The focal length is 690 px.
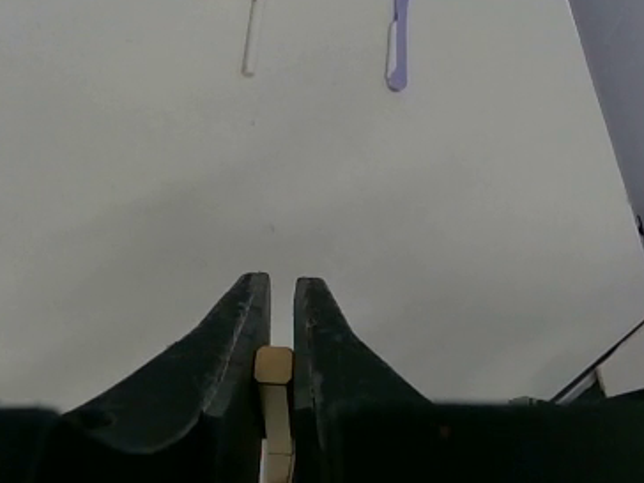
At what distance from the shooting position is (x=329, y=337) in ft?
0.352

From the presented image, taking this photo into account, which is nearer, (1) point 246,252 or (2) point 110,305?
(2) point 110,305

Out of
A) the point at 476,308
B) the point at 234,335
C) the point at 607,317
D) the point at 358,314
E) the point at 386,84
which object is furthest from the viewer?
the point at 607,317

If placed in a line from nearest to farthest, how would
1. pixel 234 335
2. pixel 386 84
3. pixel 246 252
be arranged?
pixel 234 335 < pixel 246 252 < pixel 386 84

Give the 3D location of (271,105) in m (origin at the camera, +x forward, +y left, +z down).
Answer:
(0.441, 0.032, -0.088)

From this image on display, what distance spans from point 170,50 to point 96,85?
0.172 feet

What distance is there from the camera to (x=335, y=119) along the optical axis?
471 mm

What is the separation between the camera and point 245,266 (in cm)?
41.9

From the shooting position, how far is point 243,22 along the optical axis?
434 mm

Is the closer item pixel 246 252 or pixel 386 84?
pixel 246 252

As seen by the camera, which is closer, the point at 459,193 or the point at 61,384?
the point at 61,384

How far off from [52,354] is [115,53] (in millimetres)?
167

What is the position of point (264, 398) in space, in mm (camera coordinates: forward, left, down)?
(115, 9, 26)

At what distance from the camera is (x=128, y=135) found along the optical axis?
0.383m

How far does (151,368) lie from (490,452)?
0.223 ft

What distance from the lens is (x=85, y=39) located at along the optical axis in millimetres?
373

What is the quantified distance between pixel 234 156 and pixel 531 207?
11.25 inches

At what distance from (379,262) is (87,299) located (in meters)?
0.203

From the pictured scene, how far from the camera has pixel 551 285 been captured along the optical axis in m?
0.592

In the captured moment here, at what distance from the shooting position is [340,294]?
0.459m

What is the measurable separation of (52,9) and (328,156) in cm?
19.3

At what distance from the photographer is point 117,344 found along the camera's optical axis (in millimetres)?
370

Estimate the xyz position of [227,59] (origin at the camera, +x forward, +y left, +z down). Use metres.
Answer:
(0.425, 0.059, -0.114)
